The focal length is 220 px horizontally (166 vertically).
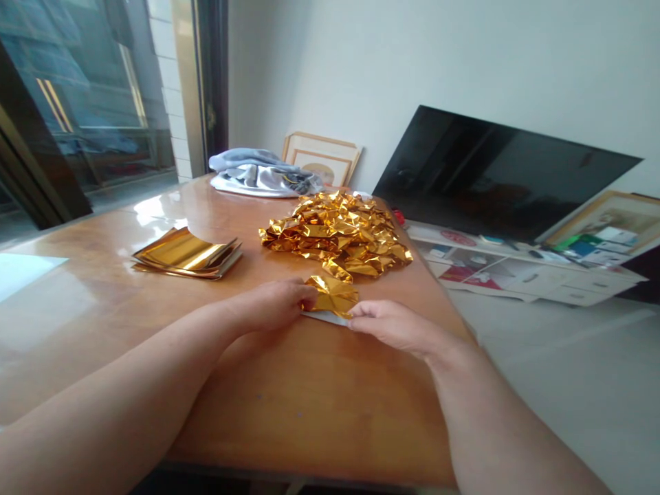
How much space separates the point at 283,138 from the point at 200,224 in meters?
0.978

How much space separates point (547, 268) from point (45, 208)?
2.652 m

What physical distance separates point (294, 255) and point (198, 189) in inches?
48.90

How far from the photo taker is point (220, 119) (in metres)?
1.142

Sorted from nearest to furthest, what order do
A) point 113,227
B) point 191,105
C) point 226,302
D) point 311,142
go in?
point 226,302 → point 113,227 → point 191,105 → point 311,142

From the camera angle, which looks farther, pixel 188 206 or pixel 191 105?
pixel 188 206

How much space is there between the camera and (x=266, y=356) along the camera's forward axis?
266 mm

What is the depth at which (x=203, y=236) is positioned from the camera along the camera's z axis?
5.417ft

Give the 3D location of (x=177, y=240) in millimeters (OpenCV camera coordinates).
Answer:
(-284, -18, 382)

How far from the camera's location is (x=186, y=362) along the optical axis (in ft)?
0.563

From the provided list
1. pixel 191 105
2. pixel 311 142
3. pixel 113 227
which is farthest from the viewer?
pixel 311 142

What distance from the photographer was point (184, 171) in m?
1.299

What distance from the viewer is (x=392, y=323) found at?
0.850 feet

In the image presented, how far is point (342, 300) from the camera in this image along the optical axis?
0.375 m

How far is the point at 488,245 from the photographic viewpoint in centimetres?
160.4

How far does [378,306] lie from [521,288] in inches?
84.79

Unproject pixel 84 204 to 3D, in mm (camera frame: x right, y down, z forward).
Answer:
(-727, -170, 595)

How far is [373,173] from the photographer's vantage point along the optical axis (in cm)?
139.9

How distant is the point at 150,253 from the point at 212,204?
1.191 m

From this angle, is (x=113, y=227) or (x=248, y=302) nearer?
(x=248, y=302)

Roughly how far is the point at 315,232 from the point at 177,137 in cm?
130.7

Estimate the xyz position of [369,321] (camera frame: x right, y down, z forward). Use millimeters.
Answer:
(48, 124, 277)

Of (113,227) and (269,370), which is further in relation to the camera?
(113,227)
